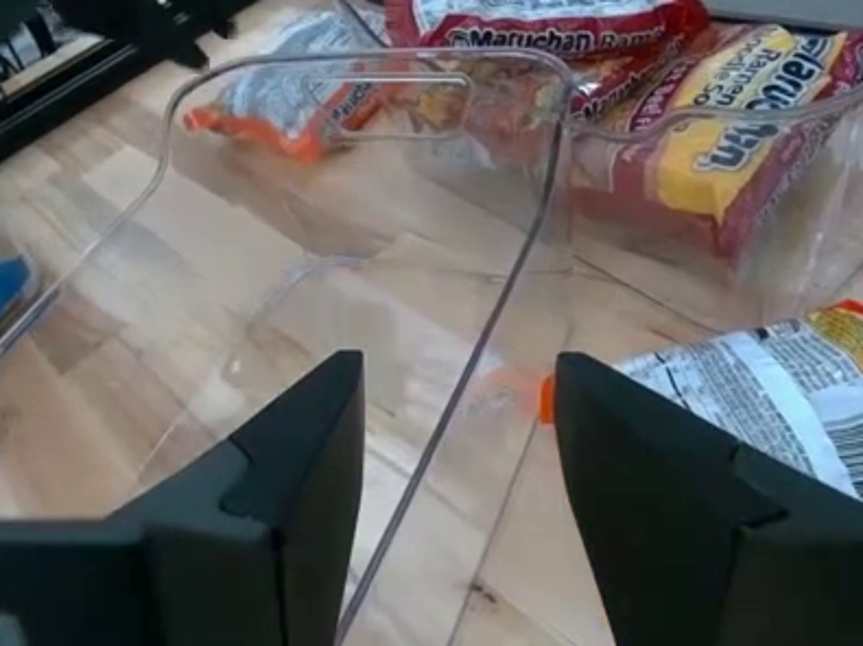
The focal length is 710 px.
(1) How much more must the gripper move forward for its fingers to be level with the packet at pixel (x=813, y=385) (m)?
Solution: 0.083 m.
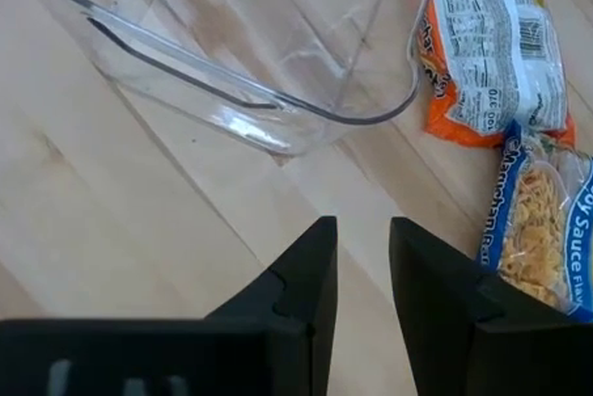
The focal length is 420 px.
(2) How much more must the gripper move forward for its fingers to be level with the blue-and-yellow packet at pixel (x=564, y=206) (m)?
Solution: 0.138 m.
